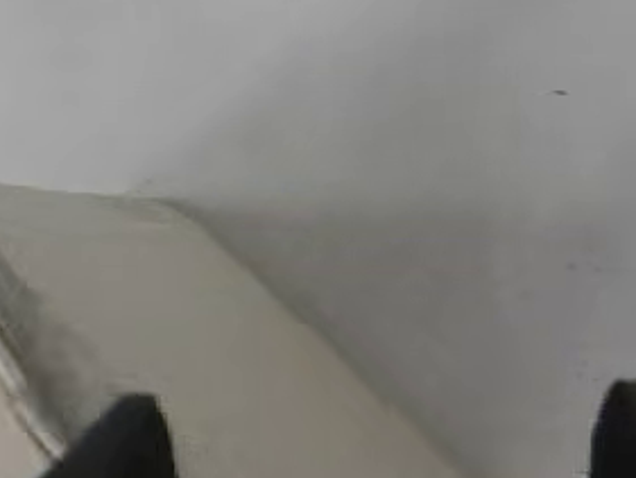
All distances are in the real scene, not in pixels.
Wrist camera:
Q1. how far apart the spot at pixel (157, 155) and the spot at pixel (145, 98)
A1. 0.018 meters

Q2. please estimate depth for the spot at pixel (145, 98)
A2. 0.347 meters

Q3. What's farther from the viewpoint: the spot at pixel (134, 431) or the spot at pixel (397, 205)?
A3. The spot at pixel (397, 205)

Q4. Distance, the spot at pixel (134, 431) to the spot at pixel (397, 205)?
A4. 0.213 meters

Q5. What is the depth value of the spot at pixel (501, 171)?
A5. 0.302 meters

Q6. Which is the closer of the two, the spot at pixel (19, 476) or the spot at pixel (157, 155)?
A6. The spot at pixel (19, 476)

Q7. Let me know the depth of the spot at pixel (347, 350).
A7. 0.321 meters

Q8. What is the distance between the spot at pixel (501, 171) and the spot at pixel (347, 350), measured point to point?
A8. 0.068 meters

